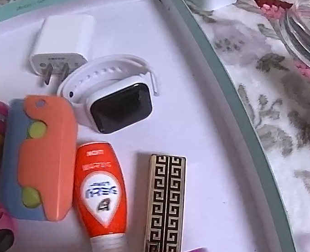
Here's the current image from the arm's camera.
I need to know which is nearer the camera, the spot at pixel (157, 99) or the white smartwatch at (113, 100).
white smartwatch at (113, 100)
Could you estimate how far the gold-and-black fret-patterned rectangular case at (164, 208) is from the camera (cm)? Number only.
14.8
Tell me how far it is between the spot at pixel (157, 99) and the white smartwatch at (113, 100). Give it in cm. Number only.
4.6
